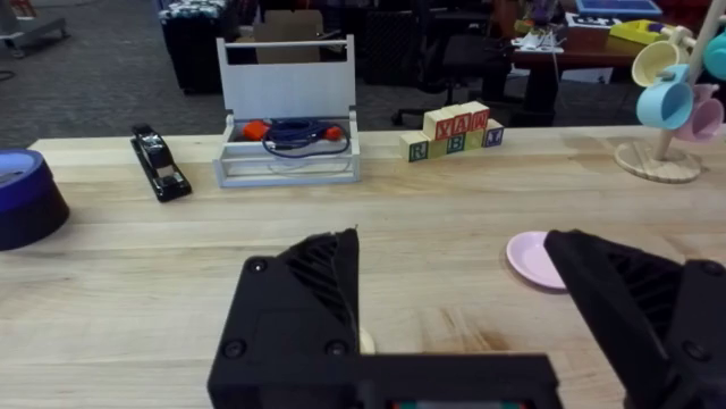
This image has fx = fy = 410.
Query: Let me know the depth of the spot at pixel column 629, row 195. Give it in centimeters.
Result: Roughly 50.6 cm.
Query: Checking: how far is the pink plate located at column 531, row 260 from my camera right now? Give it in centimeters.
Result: Somewhere near 41.2 cm.
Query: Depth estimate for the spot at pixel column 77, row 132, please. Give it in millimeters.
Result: I'd say 2699 mm.
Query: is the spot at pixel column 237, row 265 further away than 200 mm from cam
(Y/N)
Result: Y
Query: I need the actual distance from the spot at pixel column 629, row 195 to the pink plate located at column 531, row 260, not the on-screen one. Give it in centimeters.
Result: It comes to 19.6 cm.
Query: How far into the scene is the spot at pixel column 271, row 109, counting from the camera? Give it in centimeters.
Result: 58.8 cm.
